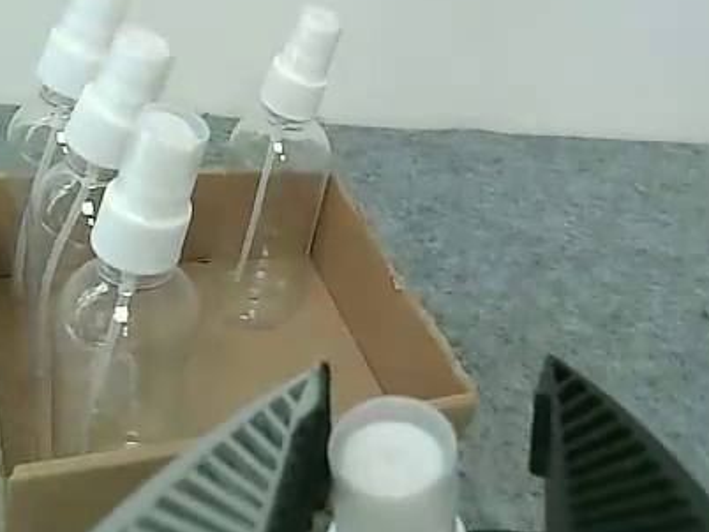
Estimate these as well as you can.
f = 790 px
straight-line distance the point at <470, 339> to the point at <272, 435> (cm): 31.5
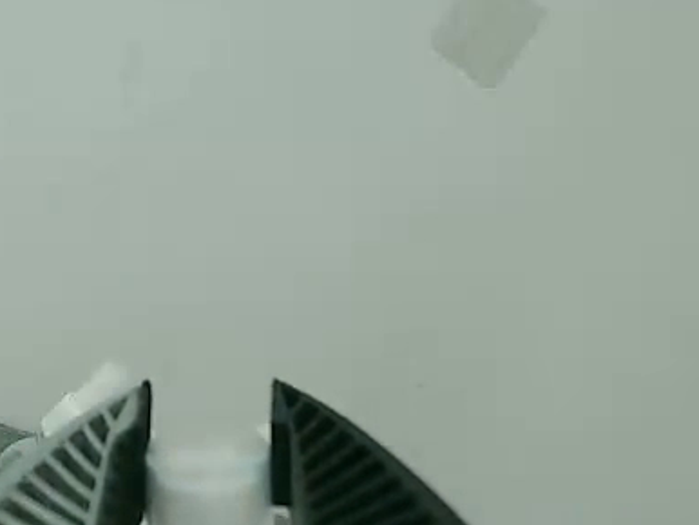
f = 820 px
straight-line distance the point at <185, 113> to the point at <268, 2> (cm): 8.6
